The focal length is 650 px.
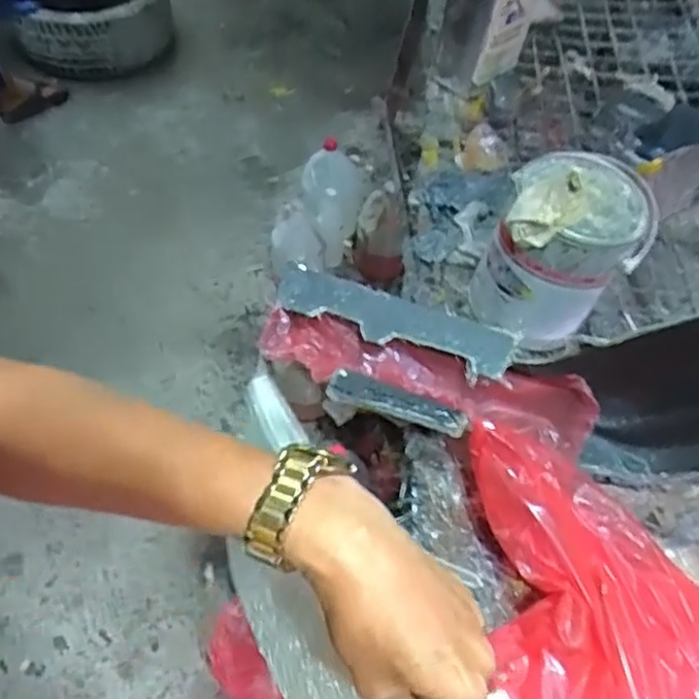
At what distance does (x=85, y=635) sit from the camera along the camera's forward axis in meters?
1.314

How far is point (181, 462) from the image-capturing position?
12.27 inches

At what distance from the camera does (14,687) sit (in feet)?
4.089

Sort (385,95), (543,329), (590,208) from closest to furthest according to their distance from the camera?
1. (590,208)
2. (543,329)
3. (385,95)

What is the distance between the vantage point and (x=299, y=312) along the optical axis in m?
0.802

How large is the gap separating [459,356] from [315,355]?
179 millimetres

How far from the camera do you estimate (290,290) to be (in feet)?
2.701

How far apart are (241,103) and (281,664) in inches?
87.34

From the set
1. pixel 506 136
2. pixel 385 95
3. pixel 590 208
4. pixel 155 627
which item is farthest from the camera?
pixel 385 95

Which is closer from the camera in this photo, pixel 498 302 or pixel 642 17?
pixel 498 302

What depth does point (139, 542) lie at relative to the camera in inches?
55.21

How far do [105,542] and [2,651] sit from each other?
26.7cm

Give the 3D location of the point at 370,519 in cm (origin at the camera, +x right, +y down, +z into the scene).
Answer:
(1.0, 7.7, 29.8)

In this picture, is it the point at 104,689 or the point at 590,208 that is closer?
the point at 590,208

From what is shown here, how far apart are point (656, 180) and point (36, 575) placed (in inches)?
54.74

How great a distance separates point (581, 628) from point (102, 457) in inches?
19.34

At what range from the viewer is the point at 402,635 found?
0.287 m

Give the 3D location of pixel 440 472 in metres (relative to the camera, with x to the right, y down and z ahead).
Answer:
(0.106, 0.143, 0.759)

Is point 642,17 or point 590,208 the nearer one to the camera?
point 590,208

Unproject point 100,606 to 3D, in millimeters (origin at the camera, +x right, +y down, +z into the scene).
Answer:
(-515, 532, 1352)

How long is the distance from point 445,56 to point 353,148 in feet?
3.184

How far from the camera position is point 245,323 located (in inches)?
69.67

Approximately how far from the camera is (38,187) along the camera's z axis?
1977mm
